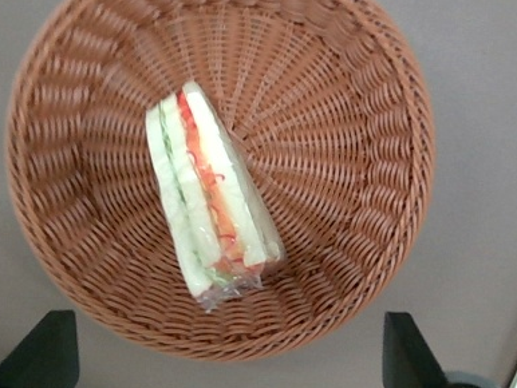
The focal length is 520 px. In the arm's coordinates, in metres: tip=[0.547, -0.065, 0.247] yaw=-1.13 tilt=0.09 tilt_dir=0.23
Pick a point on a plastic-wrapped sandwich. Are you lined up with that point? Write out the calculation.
Plastic-wrapped sandwich: pixel (220, 221)
Spot straight below the gripper: (246, 226)
Gap right in the picture ~ -0.015 m
Gap up in the picture ~ 0.001 m
Picture right, in the arm's axes = (cos(yaw), sin(yaw)) = (cos(-1.13), sin(-1.13)) = (0.427, -0.904)
Picture up, in the arm's axes = (-sin(yaw), cos(yaw)) = (0.904, 0.427)
Move = gap right * picture right + gap up * picture up = -0.015 * (0.427, -0.904) + 0.001 * (0.904, 0.427) = (-0.006, 0.014) m
Goal = tip + move = (0.547, -0.065) + (-0.006, 0.014) = (0.541, -0.051) m
Distance to move = sqrt((-0.006)**2 + 0.014**2) = 0.015 m
Lined up (within 0.02 m)? 0.015 < 0.02, so yes
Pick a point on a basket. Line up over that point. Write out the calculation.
Basket: pixel (310, 74)
Spot straight below the gripper: (246, 226)
Gap right in the picture ~ 0.046 m
Gap up in the picture ~ 0.093 m
Picture right, in the arm's axes = (cos(yaw), sin(yaw)) = (cos(-1.13), sin(-1.13)) = (0.427, -0.904)
Picture up, in the arm's axes = (-sin(yaw), cos(yaw)) = (0.904, 0.427)
Move = gap right * picture right + gap up * picture up = 0.046 * (0.427, -0.904) + 0.093 * (0.904, 0.427) = (0.104, -0.002) m
Goal = tip + move = (0.547, -0.065) + (0.104, -0.002) = (0.651, -0.067) m
Distance to move = sqrt(0.104**2 + (-0.002)**2) = 0.104 m
Already lined up (within 0.02 m)? 0.104 >= 0.02, so no
